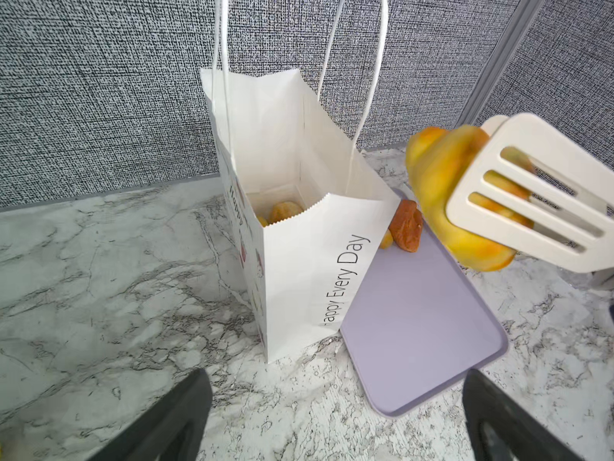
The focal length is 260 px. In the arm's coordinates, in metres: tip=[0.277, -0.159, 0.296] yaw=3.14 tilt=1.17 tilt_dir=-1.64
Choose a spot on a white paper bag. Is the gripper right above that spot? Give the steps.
White paper bag: pixel (304, 256)
Spot straight below the gripper: (293, 442)
Gap right in the picture ≈ -0.010 m (as if seen from straight overhead; perspective puts the point's pixel right of the landing spot)
Gap up in the picture ≈ 0.100 m
Picture right, in the arm's axes = (cos(yaw), sin(yaw)) = (cos(3.14), sin(3.14)) = (-1.000, 0.002)
Picture up, in the arm's axes = (-sin(yaw), cos(yaw)) = (-0.002, -1.000)
Move = gap right · picture right + gap up · picture up = -0.010 · (-1.000, 0.002) + 0.100 · (-0.002, -1.000) = (0.010, -0.100) m
Target = tip + move = (0.277, -0.159) + (0.010, -0.100) = (0.287, -0.259) m
Distance to move = √(0.010² + (-0.100)²) = 0.100 m
Lined up (within 0.02 m)? 0.100 ≥ 0.02, so no
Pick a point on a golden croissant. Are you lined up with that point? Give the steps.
Golden croissant: pixel (441, 187)
Spot straight below the gripper: (293, 442)
Gap right in the picture ≈ 0.053 m
Gap up in the picture ≈ 0.080 m
Picture right, in the arm's axes = (cos(yaw), sin(yaw)) = (cos(3.14), sin(3.14)) = (-1.000, 0.002)
Picture up, in the arm's axes = (-sin(yaw), cos(yaw)) = (-0.002, -1.000)
Move = gap right · picture right + gap up · picture up = 0.053 · (-1.000, 0.002) + 0.080 · (-0.002, -1.000) = (-0.053, -0.080) m
Target = tip + move = (0.277, -0.159) + (-0.053, -0.080) = (0.224, -0.239) m
Distance to move = √((-0.053)² + (-0.080)²) = 0.096 m
Lined up (within 0.02 m)? 0.096 ≥ 0.02, so no
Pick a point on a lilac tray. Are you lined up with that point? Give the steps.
Lilac tray: pixel (413, 319)
Spot straight below the gripper: (293, 442)
Gap right in the picture ≈ 0.185 m
Gap up in the picture ≈ 0.153 m
Picture right, in the arm's axes = (cos(yaw), sin(yaw)) = (cos(3.14), sin(3.14)) = (-1.000, 0.002)
Picture up, in the arm's axes = (-sin(yaw), cos(yaw)) = (-0.002, -1.000)
Move = gap right · picture right + gap up · picture up = 0.185 · (-1.000, 0.002) + 0.153 · (-0.002, -1.000) = (-0.185, -0.153) m
Target = tip + move = (0.277, -0.159) + (-0.185, -0.153) = (0.092, -0.312) m
Distance to move = √((-0.185)² + (-0.153)²) = 0.240 m
Lined up (within 0.02 m)? 0.240 ≥ 0.02, so no
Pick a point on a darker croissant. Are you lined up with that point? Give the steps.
Darker croissant: pixel (406, 231)
Spot straight below the gripper: (293, 442)
Gap right in the picture ≈ 0.190 m
Gap up in the picture ≈ 0.304 m
Picture right, in the arm's axes = (cos(yaw), sin(yaw)) = (cos(3.14), sin(3.14)) = (-1.000, 0.002)
Picture up, in the arm's axes = (-sin(yaw), cos(yaw)) = (-0.002, -1.000)
Move = gap right · picture right + gap up · picture up = 0.190 · (-1.000, 0.002) + 0.304 · (-0.002, -1.000) = (-0.191, -0.304) m
Target = tip + move = (0.277, -0.159) + (-0.191, -0.304) = (0.086, -0.463) m
Distance to move = √((-0.191)² + (-0.304)²) = 0.359 m
Lined up (within 0.02 m)? 0.359 ≥ 0.02, so no
